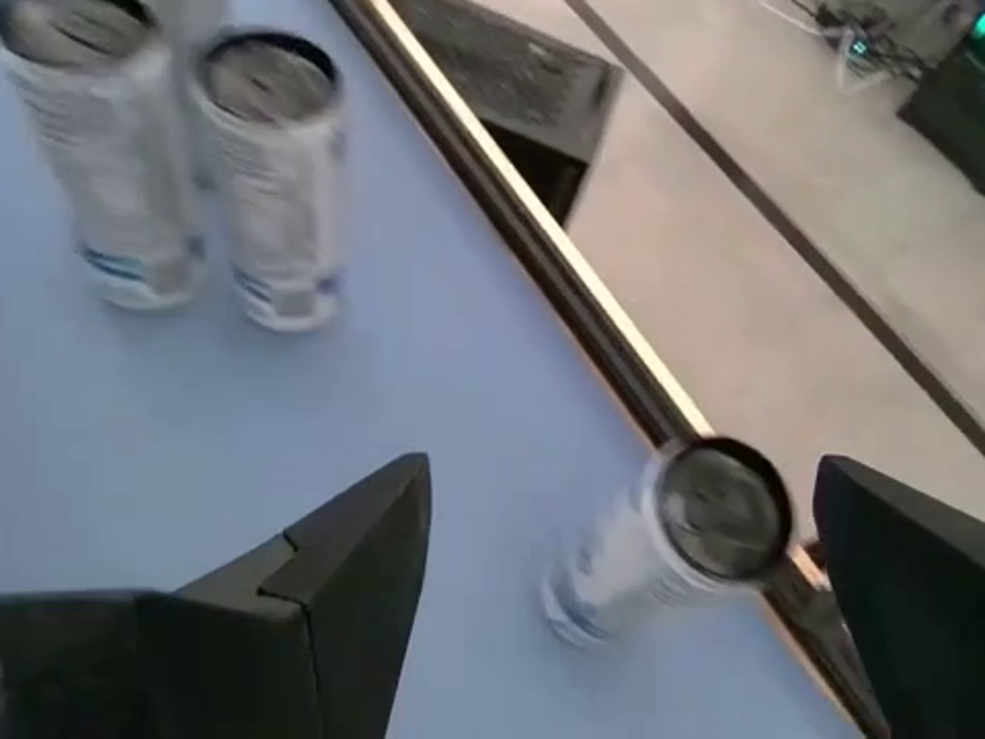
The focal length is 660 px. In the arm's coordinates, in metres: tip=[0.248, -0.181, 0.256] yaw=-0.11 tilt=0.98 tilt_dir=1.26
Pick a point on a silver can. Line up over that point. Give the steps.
Silver can: pixel (81, 48)
Going straight down, the gripper lands at: (440, 694)
Gap right in the image ≈ -0.178 m
Gap up in the image ≈ 0.191 m
Image right, in the arm's axes = (cos(yaw), sin(yaw)) = (cos(-0.11), sin(-0.11)) = (0.994, -0.110)
Image up, in the arm's axes = (-sin(yaw), cos(yaw)) = (0.110, 0.994)
Move = gap right × image right + gap up × image up = -0.178 × (0.994, -0.110) + 0.191 × (0.110, 0.994) = (-0.156, 0.209) m
Target = tip + move = (0.248, -0.181) + (-0.156, 0.209) = (0.092, 0.028) m
Length of the move = √((-0.156)² + 0.209²) = 0.261 m
Lined up before moving (within 0.02 m)? 0.261 ≥ 0.02, so no
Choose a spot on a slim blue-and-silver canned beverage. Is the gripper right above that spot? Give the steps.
Slim blue-and-silver canned beverage: pixel (688, 540)
Going straight down, the gripper lands at: (440, 694)
Gap right in the image ≈ 0.061 m
Gap up in the image ≈ 0.032 m
Image right, in the arm's axes = (cos(yaw), sin(yaw)) = (cos(-0.11), sin(-0.11)) = (0.994, -0.110)
Image up, in the arm's axes = (-sin(yaw), cos(yaw)) = (0.110, 0.994)
Move = gap right × image right + gap up × image up = 0.061 × (0.994, -0.110) + 0.032 × (0.110, 0.994) = (0.064, 0.025) m
Target = tip + move = (0.248, -0.181) + (0.064, 0.025) = (0.312, -0.156) m
Length of the move = √(0.064² + 0.025²) = 0.069 m
Lined up (within 0.02 m)? 0.069 ≥ 0.02, so no
